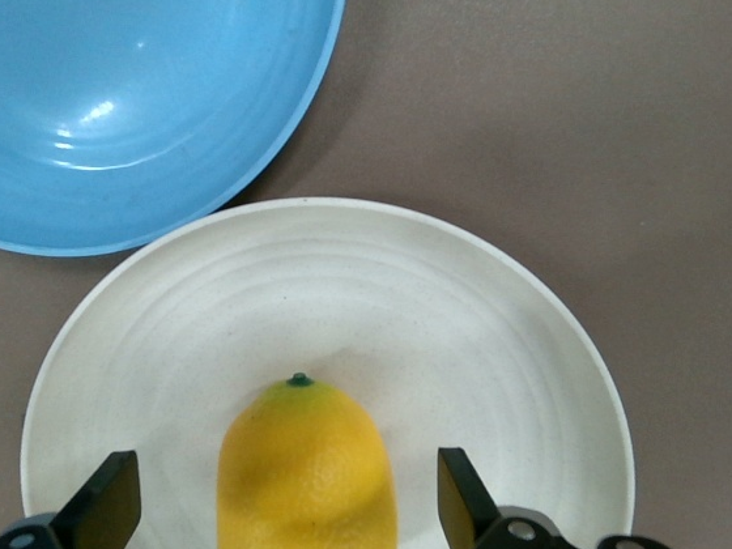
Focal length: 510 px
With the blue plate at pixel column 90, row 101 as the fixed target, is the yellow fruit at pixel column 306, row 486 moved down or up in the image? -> up
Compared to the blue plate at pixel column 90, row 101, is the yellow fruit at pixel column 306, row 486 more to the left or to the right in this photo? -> right
